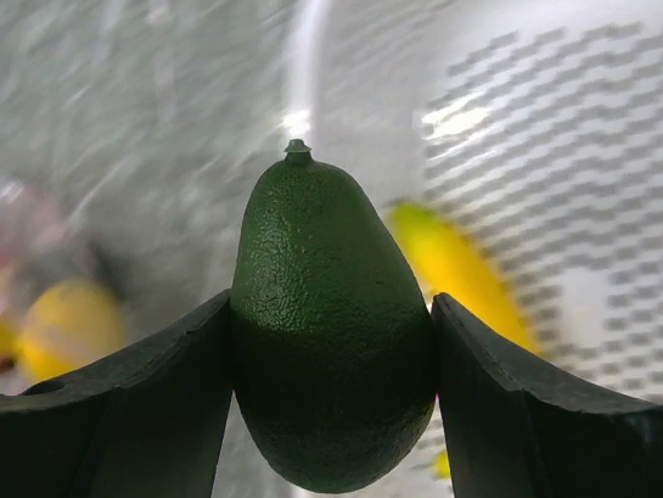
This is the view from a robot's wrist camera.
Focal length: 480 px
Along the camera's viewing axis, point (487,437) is 0.085 metres out.
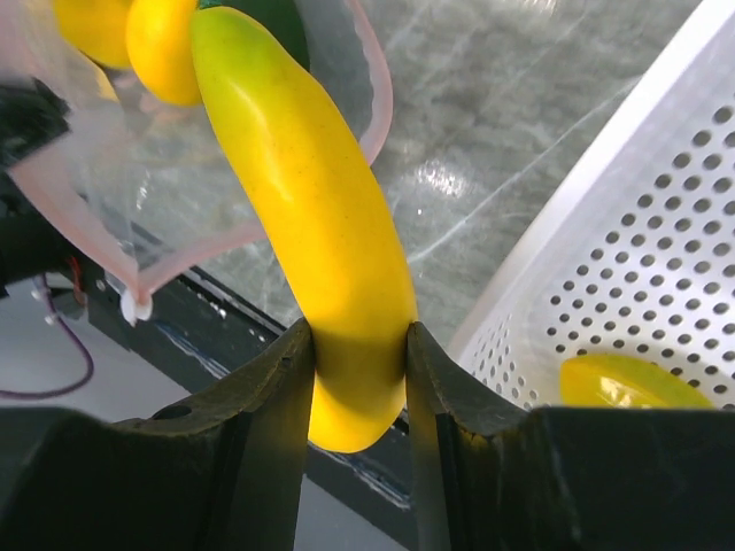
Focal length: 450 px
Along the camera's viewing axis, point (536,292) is 0.269 metres out.
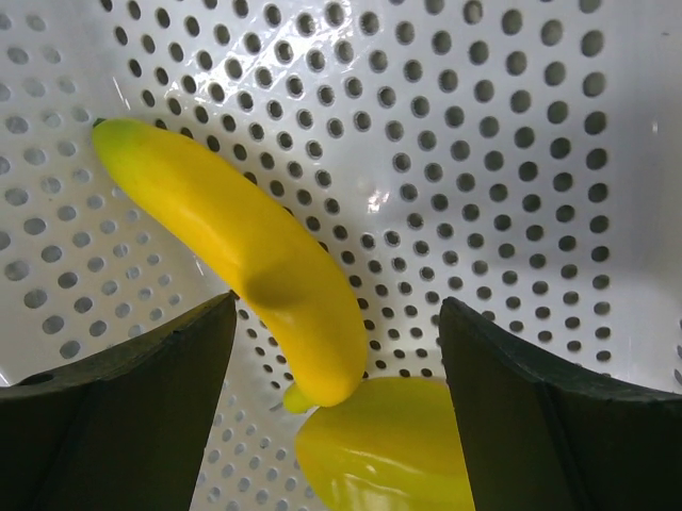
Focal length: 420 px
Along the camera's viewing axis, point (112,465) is 0.074 metres out.
